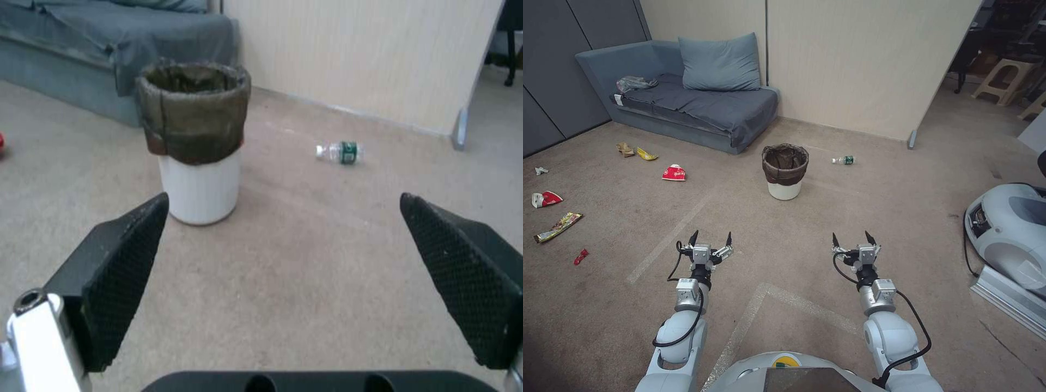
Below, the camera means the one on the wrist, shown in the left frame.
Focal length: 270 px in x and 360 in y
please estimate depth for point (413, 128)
Around 134.1 cm.
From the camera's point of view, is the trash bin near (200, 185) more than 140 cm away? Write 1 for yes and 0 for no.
0
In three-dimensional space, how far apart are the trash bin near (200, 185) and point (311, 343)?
35.1 cm
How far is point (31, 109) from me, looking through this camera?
Its depth is about 109.8 cm.
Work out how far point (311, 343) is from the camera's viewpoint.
I'd say 46.6 cm.
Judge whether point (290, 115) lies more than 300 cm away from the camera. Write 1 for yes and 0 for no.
0
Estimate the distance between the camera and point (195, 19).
That's 125.8 cm.
